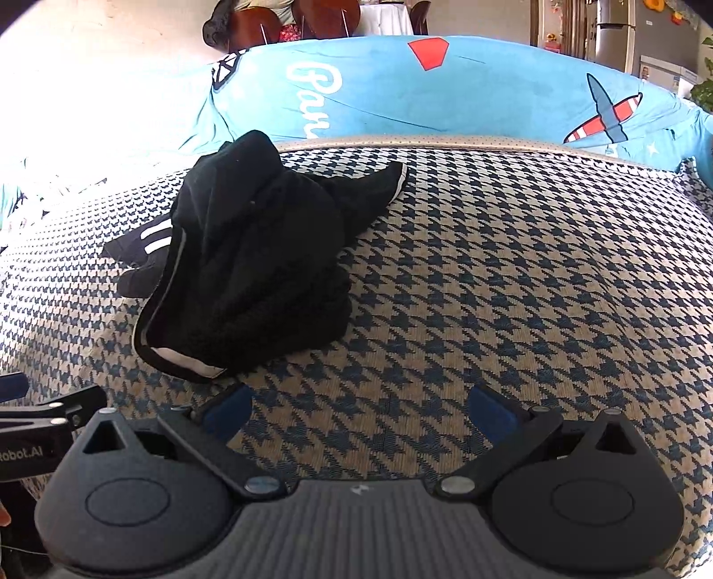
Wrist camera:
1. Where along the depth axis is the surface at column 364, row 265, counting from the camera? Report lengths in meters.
0.266 m
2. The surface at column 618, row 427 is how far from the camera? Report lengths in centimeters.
6.4 cm
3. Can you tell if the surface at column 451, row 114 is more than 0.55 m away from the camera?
no
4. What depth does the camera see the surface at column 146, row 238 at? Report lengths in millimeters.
282 mm
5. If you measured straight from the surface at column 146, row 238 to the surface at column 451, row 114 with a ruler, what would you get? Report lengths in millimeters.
427 mm
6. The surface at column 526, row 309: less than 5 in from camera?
no
